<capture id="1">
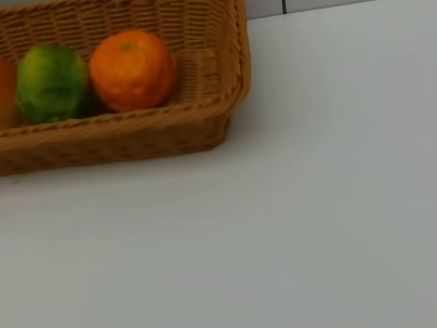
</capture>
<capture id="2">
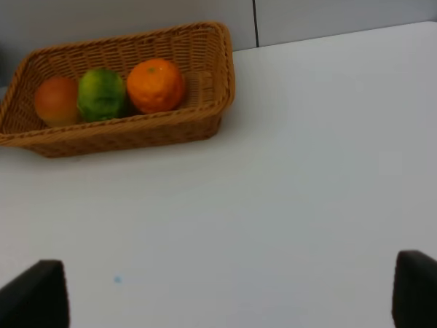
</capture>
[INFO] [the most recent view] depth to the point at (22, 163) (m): 0.570
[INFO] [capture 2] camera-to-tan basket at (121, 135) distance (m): 0.512
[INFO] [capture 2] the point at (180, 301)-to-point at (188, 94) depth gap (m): 0.202
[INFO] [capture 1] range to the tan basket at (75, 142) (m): 0.511
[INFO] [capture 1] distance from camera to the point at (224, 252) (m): 0.469
